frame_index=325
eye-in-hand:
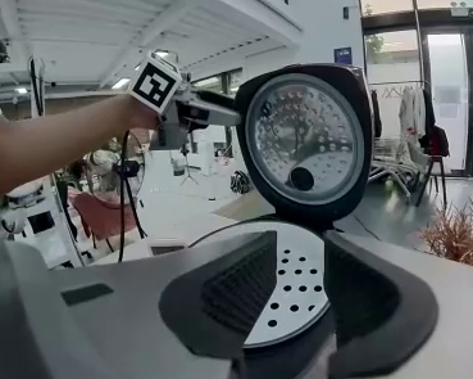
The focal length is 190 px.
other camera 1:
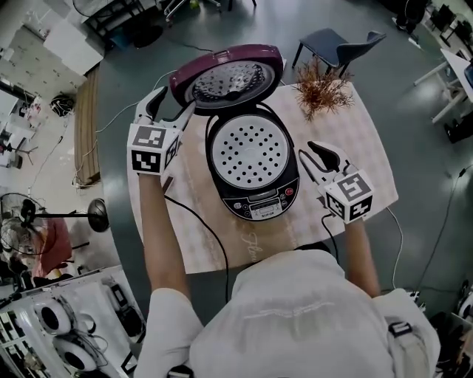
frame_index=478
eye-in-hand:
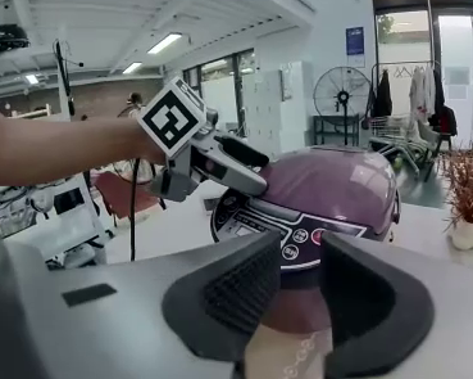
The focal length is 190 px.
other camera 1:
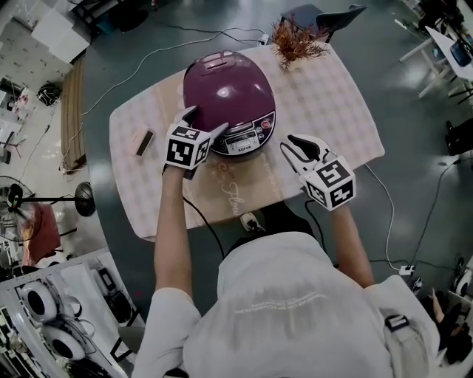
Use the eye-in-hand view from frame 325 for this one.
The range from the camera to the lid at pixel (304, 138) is 0.292 m.
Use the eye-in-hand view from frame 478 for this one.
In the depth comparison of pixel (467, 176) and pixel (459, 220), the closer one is pixel (467, 176).
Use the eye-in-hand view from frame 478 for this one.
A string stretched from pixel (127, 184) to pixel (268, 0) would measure 2.729 m.
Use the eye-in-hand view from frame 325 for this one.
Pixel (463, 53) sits 1.044 m from the camera.
